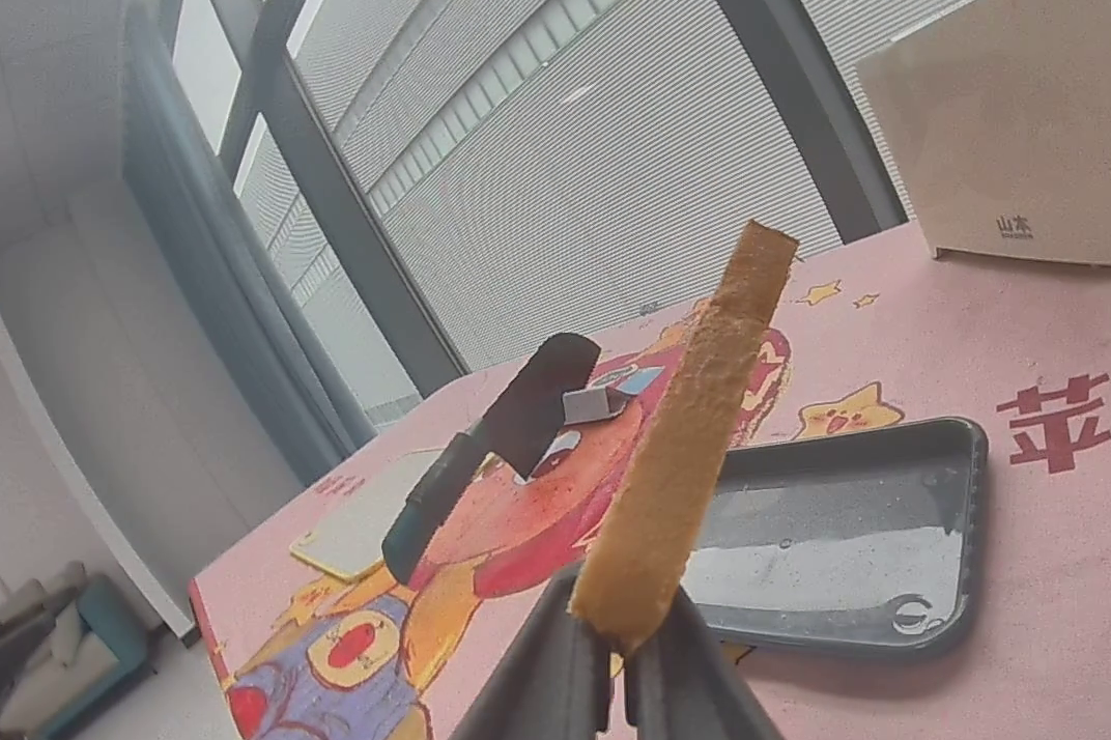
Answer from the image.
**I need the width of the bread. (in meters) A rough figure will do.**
~0.01m.

